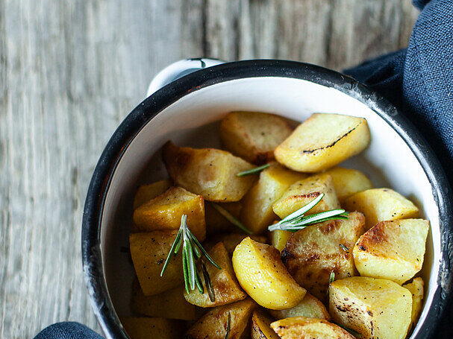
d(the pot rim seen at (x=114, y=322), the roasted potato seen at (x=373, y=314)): 11.2 centimeters
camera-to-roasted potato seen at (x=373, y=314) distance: 38.8 centimeters
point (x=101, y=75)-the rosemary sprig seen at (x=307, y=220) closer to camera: The rosemary sprig seen at (x=307, y=220)
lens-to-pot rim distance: 37.4 centimeters
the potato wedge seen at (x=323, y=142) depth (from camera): 41.9 centimeters
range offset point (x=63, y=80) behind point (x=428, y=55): 7.7 centimeters
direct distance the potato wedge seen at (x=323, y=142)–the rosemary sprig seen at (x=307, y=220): 4.2 centimeters
